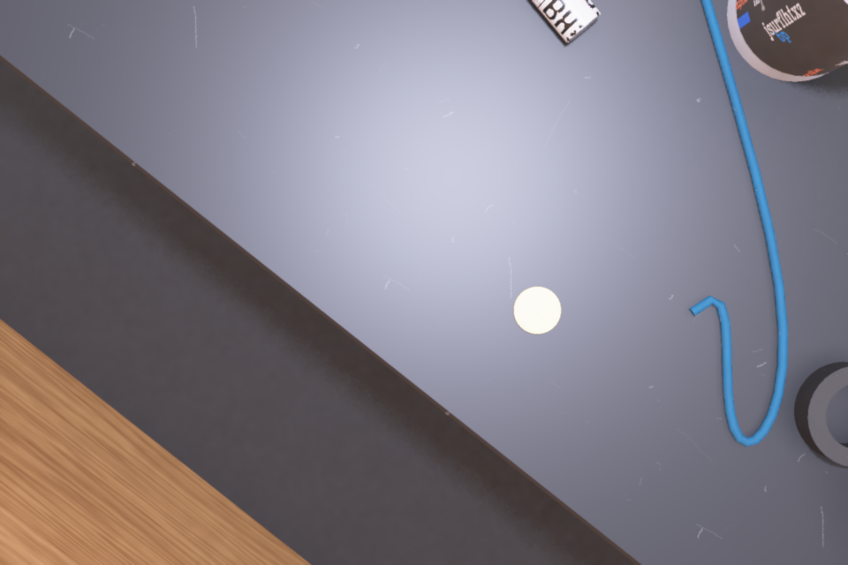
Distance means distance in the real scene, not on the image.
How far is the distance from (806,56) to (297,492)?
906 millimetres

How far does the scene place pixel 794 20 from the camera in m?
0.448

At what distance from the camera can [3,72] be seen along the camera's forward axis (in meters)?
1.236

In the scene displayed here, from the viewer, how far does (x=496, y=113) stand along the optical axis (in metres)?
0.524

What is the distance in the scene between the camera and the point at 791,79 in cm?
51.8

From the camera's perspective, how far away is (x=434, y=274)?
0.525 m

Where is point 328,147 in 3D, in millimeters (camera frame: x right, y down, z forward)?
(-47, -67, 524)

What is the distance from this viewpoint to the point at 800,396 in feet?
1.709

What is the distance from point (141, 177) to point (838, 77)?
2.927ft

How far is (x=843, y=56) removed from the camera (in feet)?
1.505

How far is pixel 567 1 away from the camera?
0.502 meters

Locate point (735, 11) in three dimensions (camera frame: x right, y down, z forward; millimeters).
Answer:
(149, -130, 509)

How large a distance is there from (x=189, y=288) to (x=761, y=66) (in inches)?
33.65

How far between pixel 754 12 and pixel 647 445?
21.2 centimetres

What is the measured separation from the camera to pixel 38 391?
1.121m

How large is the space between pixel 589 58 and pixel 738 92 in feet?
0.244

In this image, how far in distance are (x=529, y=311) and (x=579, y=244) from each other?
0.041 m

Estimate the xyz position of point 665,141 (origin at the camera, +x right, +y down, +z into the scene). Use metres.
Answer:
(0.119, -0.070, 0.524)
